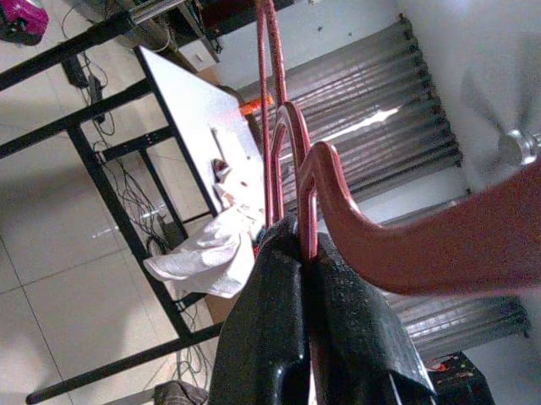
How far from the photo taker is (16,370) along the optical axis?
86.1cm

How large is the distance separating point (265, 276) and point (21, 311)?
113.7 centimetres

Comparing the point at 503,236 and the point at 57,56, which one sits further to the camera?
the point at 57,56

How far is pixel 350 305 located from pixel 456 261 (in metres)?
0.022

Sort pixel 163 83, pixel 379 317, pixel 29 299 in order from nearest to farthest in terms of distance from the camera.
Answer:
pixel 379 317 → pixel 163 83 → pixel 29 299

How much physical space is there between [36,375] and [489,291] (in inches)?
45.56

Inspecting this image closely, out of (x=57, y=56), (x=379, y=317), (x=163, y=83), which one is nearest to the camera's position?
(x=379, y=317)

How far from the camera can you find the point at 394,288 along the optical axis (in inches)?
2.37

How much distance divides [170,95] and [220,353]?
0.749 m

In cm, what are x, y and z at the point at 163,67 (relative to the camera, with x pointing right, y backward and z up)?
(-25.0, -77.8, 30.4)

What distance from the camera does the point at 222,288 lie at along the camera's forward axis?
730 millimetres

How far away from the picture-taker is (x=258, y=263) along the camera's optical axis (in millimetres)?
73

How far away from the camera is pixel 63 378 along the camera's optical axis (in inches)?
38.28

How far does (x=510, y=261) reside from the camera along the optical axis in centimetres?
6.6

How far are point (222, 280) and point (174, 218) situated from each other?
0.234m

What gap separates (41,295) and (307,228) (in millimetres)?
1190

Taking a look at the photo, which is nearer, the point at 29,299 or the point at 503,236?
the point at 503,236

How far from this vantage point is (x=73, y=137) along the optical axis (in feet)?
2.550

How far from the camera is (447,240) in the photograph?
0.065 m

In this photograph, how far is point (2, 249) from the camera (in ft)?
3.112

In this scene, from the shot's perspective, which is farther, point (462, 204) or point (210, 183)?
point (210, 183)

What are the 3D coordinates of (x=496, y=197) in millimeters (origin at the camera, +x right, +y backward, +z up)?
(44, -67, 1)

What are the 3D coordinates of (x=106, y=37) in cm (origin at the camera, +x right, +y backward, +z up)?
(-27.9, -56.9, 27.2)
